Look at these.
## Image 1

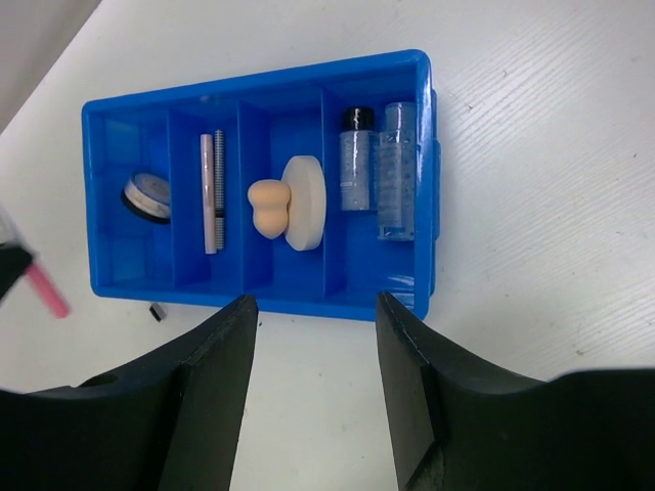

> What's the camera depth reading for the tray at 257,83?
12.8 inches
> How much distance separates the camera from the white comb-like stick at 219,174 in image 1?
16.9 inches
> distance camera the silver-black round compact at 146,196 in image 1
16.2 inches
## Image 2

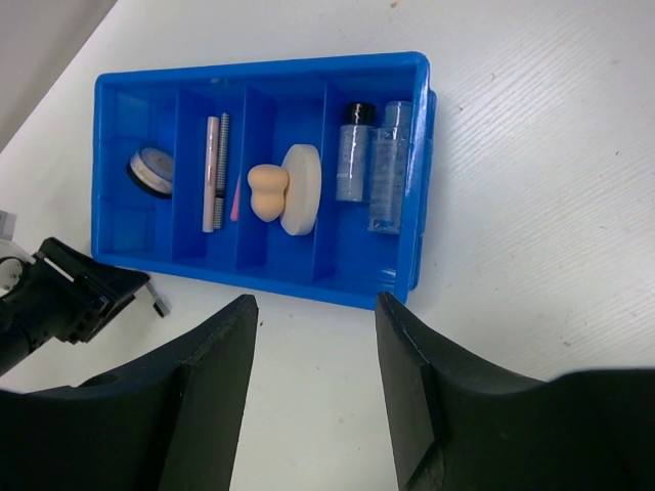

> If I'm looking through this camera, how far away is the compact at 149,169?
17.0 inches
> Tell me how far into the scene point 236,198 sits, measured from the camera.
17.3 inches
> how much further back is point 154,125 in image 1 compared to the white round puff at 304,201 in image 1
3.8 inches
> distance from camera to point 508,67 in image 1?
13.2 inches
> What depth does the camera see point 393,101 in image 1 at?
14.0 inches
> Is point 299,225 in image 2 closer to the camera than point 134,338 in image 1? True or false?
true
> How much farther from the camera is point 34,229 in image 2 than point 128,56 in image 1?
4.6 inches
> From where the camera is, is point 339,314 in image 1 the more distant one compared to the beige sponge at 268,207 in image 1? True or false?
false
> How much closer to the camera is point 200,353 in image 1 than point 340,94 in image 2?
10.7 inches
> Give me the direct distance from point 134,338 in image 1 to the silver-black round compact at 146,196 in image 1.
8.2 inches
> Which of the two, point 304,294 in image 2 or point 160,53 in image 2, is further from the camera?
point 160,53 in image 2
